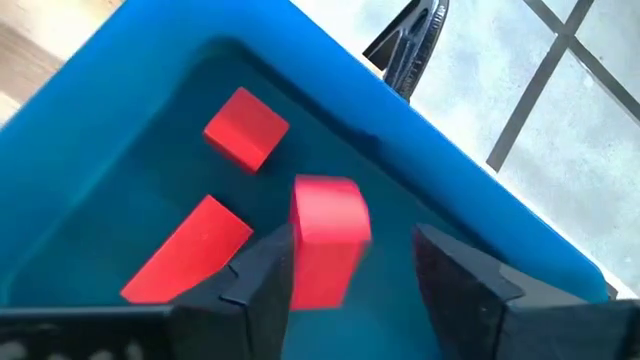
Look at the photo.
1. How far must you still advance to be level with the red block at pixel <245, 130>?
61 millimeters
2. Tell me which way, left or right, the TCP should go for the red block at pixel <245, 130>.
Left
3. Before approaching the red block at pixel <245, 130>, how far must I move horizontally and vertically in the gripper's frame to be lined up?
Left 50 millimeters / up 23 millimeters
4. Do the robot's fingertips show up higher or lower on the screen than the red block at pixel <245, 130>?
Lower
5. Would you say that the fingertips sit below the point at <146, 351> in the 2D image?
No
